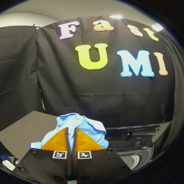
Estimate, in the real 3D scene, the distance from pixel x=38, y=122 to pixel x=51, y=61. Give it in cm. 78.8 centimeters or so.
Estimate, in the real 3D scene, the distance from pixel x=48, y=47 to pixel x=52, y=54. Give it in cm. 14.0 centimeters or so.
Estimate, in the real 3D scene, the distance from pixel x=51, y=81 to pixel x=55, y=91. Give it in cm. 14.4 centimeters or so.
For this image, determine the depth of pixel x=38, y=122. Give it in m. It's roughly 0.307 meters from the lens.
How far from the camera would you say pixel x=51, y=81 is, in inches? Pixel x=51, y=81 sits about 34.3 inches away.
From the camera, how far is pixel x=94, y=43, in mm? Close to 757 millimeters.
